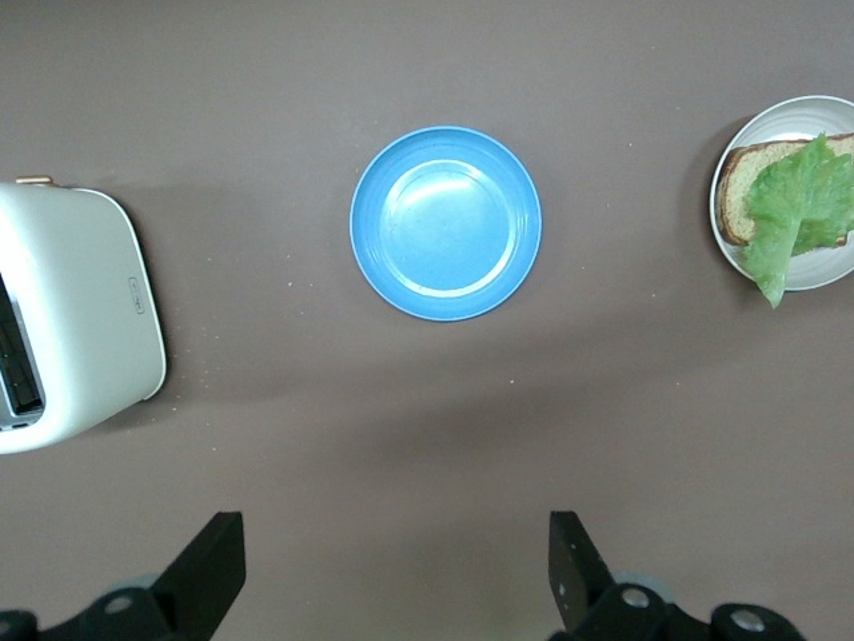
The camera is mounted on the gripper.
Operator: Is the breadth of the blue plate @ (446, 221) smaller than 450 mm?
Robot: yes
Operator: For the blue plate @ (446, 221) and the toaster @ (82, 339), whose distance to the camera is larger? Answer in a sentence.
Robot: Of the blue plate @ (446, 221) and the toaster @ (82, 339), the one farther from the camera is the blue plate.
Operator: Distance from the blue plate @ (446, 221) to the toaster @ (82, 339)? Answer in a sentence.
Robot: The toaster @ (82, 339) and the blue plate @ (446, 221) are 35.7 cm apart.
